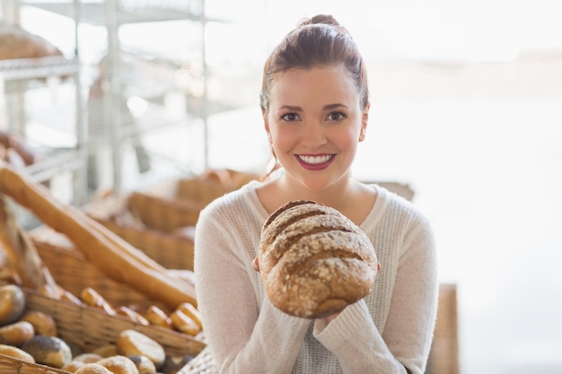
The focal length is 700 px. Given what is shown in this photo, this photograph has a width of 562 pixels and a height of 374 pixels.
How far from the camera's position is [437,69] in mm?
7781

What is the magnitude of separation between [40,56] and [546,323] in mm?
2412

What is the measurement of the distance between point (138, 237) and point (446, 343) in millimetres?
1068

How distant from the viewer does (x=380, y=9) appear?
6941 mm

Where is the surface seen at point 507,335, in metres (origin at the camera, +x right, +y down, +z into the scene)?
(1.00, 0.65, 3.07)

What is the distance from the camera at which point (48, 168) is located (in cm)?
246

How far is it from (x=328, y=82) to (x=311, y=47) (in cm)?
7

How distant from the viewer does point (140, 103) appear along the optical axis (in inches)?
129

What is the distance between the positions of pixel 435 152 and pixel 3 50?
4.71 meters

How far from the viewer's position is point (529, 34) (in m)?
7.55

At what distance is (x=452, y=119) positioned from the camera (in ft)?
25.2

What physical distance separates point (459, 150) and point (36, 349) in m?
5.41

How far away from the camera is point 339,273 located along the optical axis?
0.78 metres

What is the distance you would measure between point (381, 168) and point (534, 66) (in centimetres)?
371

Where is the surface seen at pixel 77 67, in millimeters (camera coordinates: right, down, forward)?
(-723, -425, 2486)

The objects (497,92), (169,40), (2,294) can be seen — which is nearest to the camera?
(2,294)

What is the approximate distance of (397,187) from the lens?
2.55 metres

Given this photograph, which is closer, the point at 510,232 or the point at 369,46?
the point at 510,232

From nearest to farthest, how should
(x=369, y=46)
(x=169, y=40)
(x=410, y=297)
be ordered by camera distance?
(x=410, y=297), (x=169, y=40), (x=369, y=46)

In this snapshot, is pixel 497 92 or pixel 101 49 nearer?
pixel 101 49

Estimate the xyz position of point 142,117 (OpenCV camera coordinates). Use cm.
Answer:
(-67, -34, 336)

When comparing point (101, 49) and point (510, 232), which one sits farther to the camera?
point (510, 232)

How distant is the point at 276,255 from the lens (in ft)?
2.69
